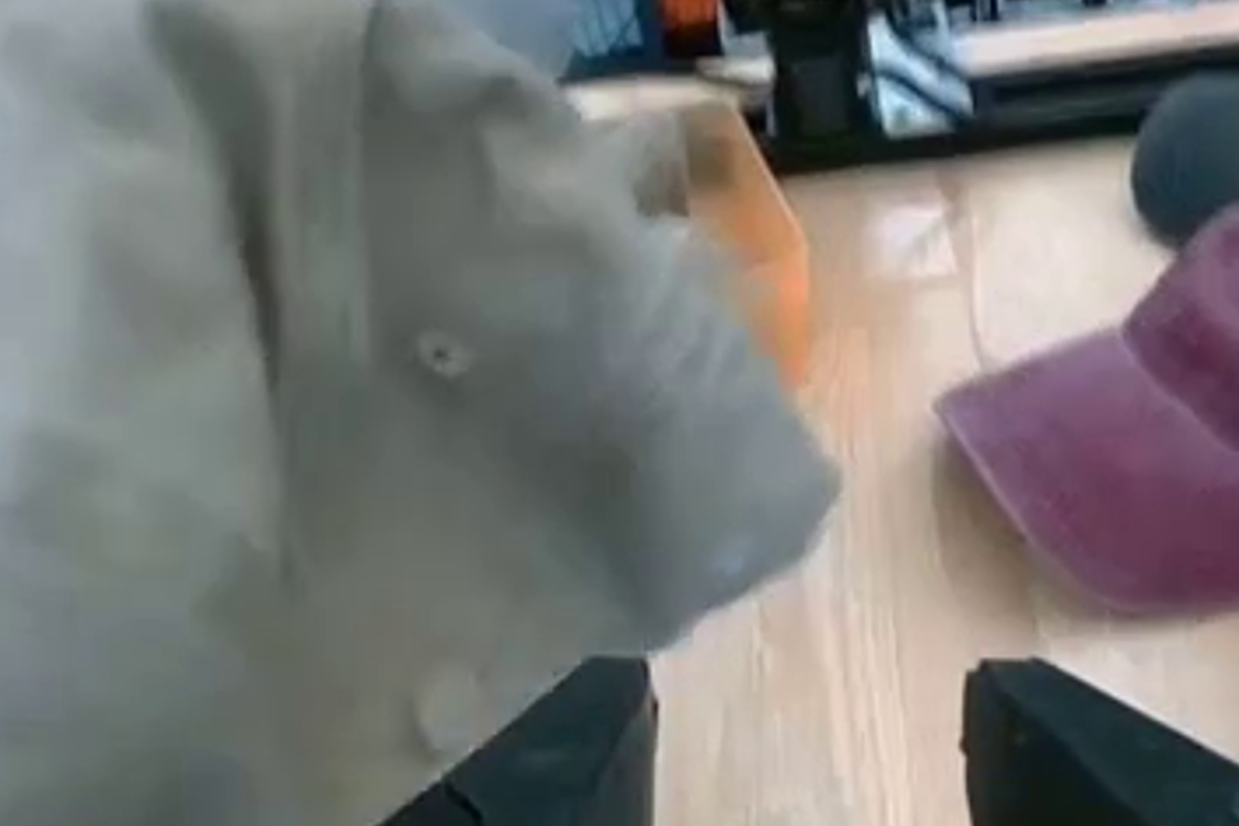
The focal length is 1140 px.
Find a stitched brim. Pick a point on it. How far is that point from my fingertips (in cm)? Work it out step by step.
Where the fingertips would meet: at (809, 683), depth: about 10.9 cm
Stitched brim: at (1149, 512), depth: about 36.6 cm
Ahead = object depth - fingertip depth = 36.6 - 10.9 = 25.7 cm
Right of the fingertips: about 13.5 cm
Down from the fingertips: about -1.1 cm
Straight-line distance = sqrt(ahead^2 + right^2 + down^2) = sqrt(25.7^2 + 13.5^2 + (-1.1)^2) = 29.1 cm
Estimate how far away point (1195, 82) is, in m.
0.56
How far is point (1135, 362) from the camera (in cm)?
39.9
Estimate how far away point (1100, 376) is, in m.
0.40
